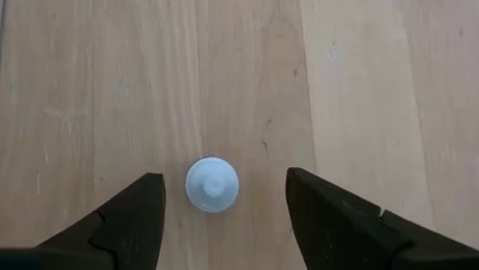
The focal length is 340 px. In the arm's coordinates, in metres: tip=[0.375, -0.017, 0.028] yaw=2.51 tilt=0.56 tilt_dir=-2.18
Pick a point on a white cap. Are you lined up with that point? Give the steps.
White cap: pixel (212, 179)
Going straight down, the gripper lands at: (226, 182)
Gap right in the picture ≈ -0.005 m
Gap up in the picture ≈ 0.000 m
Picture right, in the arm's axes = (cos(yaw), sin(yaw)) = (cos(2.51), sin(2.51)) = (-0.807, 0.590)
Picture up, in the arm's axes = (-sin(yaw), cos(yaw)) = (-0.590, -0.807)
Move = gap right × picture right + gap up × picture up = -0.005 × (-0.807, 0.590) + 0.000 × (-0.590, -0.807) = (0.004, -0.003) m
Target = tip + move = (0.375, -0.017) + (0.004, -0.003) = (0.379, -0.020) m
Distance to move = √(0.004² + (-0.003)²) = 0.005 m
Lined up (within 0.02 m)? 0.005 < 0.02, so yes
